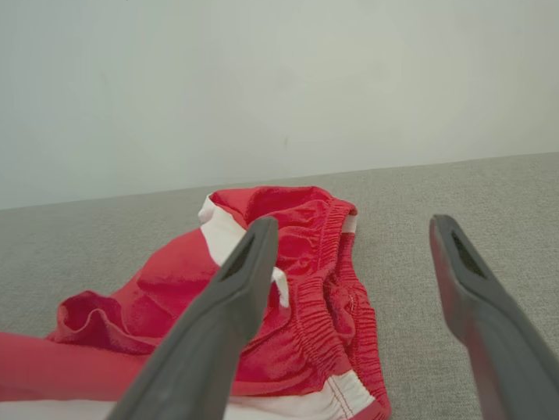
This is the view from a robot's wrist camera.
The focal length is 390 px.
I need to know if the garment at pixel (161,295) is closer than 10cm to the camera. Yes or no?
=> No
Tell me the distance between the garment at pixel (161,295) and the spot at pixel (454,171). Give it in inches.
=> 13.2in or so.
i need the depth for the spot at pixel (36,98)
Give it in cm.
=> Roughly 73.9cm from the viewpoint.
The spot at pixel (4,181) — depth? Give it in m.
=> About 0.837m from the camera.
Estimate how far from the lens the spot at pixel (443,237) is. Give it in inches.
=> 3.7in, roughly.
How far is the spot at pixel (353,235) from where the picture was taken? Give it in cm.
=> The spot at pixel (353,235) sits about 33.1cm away.
